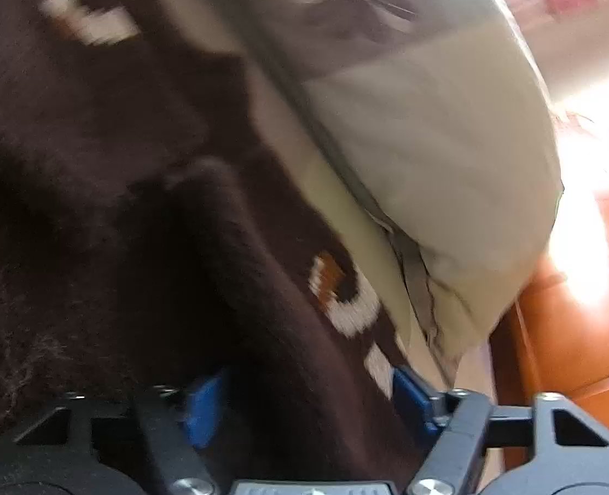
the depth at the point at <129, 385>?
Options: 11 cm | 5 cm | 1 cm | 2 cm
11 cm
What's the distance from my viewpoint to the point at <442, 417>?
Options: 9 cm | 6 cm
9 cm
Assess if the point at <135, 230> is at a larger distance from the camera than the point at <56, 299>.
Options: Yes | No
Yes
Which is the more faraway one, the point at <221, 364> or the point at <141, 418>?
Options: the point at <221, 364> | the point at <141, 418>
the point at <221, 364>
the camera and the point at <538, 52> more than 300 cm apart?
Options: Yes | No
No
